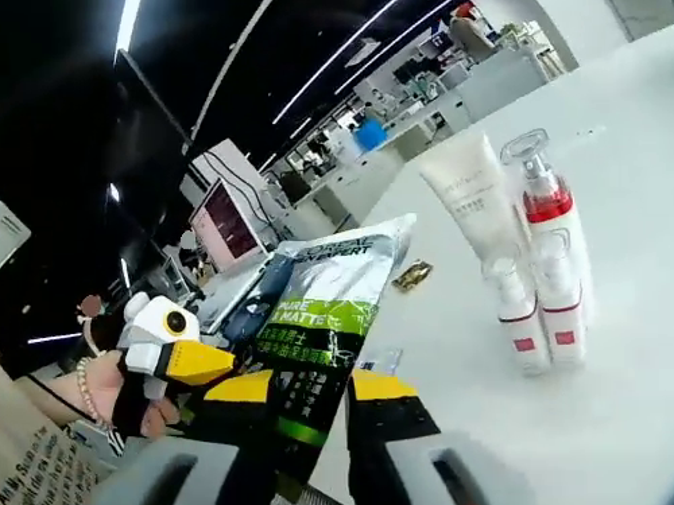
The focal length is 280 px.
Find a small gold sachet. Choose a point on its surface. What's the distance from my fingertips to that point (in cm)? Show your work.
Where the fingertips would meet: pixel (333, 361), depth ≈ 12.8 cm
Small gold sachet: pixel (413, 275), depth ≈ 43.6 cm
Forward = object depth − fingertip depth = 43.6 − 12.8 = 30.8 cm
Right of the fingertips ≈ 15.6 cm
Down from the fingertips ≈ -0.8 cm
Distance = √(forward² + right² + down²) = √(30.8² + 15.6² + (-0.8)²) = 34.5 cm
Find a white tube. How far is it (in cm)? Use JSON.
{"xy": [467, 194], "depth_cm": 17.7}
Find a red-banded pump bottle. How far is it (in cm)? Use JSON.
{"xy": [541, 201], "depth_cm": 13.6}
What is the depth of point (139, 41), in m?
1.498
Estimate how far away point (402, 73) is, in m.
3.949
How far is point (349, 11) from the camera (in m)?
2.774
